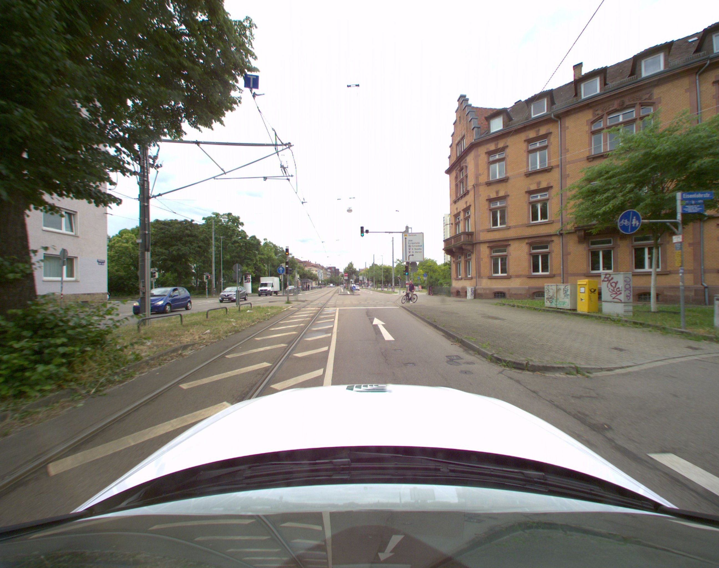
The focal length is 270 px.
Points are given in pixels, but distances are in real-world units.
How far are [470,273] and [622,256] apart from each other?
9754mm

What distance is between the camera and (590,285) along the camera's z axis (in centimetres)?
1008

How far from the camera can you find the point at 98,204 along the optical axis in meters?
4.91

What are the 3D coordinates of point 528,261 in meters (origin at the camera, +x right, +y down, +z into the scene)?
(11.91, -1.48, 19.52)

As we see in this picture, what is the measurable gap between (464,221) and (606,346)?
65.0 feet

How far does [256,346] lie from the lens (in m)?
6.63

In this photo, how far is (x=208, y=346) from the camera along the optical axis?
6.50 metres

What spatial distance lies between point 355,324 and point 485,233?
16.1m

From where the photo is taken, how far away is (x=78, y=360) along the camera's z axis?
154 inches

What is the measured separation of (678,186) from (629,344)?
6.25 m

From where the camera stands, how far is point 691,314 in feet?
28.5

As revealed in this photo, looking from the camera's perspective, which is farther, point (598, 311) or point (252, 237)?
point (252, 237)

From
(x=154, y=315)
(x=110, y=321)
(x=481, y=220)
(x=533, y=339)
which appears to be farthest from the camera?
(x=481, y=220)

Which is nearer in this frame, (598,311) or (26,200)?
(26,200)

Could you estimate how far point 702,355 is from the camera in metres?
5.20

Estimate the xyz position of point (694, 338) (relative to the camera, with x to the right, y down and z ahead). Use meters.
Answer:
(7.81, 1.30, 6.37)

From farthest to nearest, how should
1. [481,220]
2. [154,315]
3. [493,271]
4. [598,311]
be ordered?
1. [493,271]
2. [481,220]
3. [598,311]
4. [154,315]

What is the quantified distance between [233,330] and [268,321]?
8.30ft

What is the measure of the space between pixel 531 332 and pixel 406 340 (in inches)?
134

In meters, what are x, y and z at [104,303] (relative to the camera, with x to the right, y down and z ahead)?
(-4.53, 0.37, 4.69)

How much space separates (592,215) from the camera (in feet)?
35.2

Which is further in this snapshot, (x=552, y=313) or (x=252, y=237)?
(x=252, y=237)

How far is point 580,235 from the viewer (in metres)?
17.0
